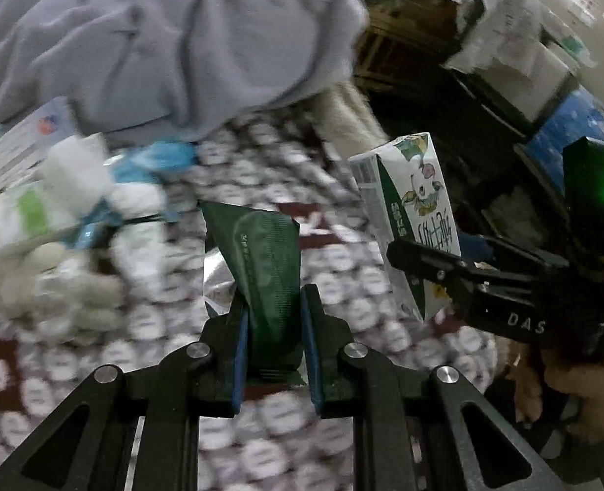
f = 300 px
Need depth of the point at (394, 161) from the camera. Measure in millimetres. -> 160 millimetres
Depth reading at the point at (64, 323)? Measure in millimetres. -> 146 millimetres
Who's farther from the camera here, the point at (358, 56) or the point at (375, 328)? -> the point at (358, 56)
